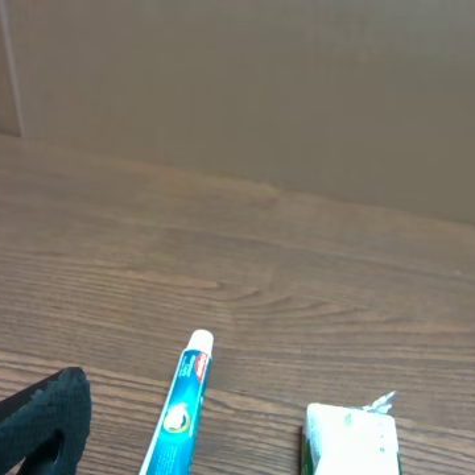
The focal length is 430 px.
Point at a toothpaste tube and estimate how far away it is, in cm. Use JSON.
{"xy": [173, 422], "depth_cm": 25.1}
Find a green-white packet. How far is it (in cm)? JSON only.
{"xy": [348, 446], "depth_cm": 24.5}
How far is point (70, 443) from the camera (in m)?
0.09
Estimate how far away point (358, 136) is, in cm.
57.6
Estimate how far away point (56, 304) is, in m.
0.34
